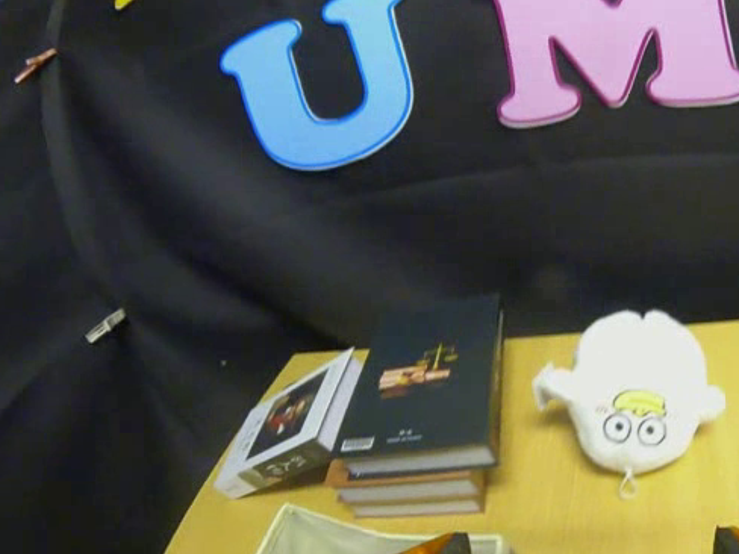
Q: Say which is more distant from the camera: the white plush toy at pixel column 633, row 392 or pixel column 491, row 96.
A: Pixel column 491, row 96.
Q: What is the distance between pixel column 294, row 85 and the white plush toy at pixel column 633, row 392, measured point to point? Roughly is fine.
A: Around 27 in.
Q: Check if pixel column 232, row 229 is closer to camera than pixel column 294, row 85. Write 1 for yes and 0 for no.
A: 0
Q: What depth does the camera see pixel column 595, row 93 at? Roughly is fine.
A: Around 23 in.
